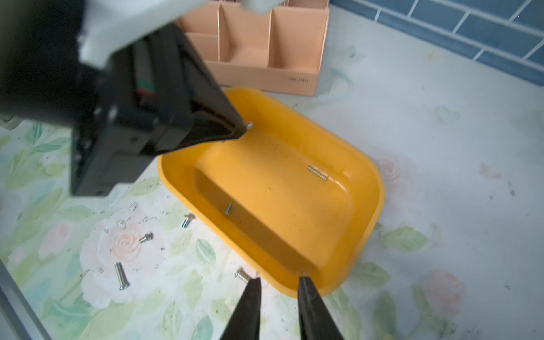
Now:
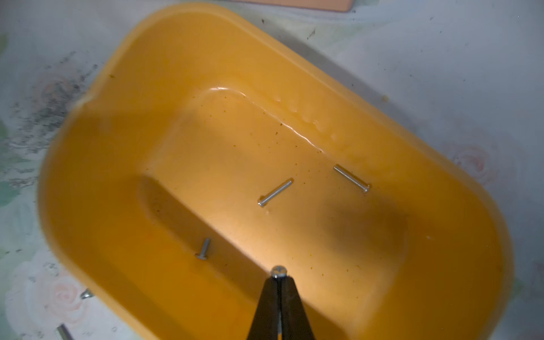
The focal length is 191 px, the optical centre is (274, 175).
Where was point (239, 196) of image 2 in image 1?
[251, 182]
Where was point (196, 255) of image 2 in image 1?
[223, 212]
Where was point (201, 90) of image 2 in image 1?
hidden
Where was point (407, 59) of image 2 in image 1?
[345, 118]
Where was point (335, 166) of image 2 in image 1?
[307, 166]
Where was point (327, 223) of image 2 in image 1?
[304, 198]
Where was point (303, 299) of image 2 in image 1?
[288, 243]
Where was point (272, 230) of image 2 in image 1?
[270, 201]
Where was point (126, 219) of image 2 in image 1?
[187, 184]
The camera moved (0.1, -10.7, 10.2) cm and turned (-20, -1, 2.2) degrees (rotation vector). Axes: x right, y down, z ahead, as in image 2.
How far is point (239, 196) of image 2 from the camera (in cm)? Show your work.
In image 1: (251, 182)
Lens distortion: small
Without the rotation = (251, 182) rotated by (20, 1, -2.2) degrees = (252, 114)
Shift in y = 114 - 196 = -82 px
Pixels from centre = 114 - 175 = -61 px
Depth = (focal length * move down - pixels from centre * move ahead) / shift = (191 * (-10.7) - (-61) * 10.2) / (-82) = (-2043.7 - (-622.2)) / (-82) = -1421.5 / (-82) = 17.3 cm
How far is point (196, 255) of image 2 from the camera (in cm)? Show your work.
In image 1: (223, 212)
Lens distortion: small, but non-square pixels can throw off triangulation
Estimated depth: about 16.5 cm
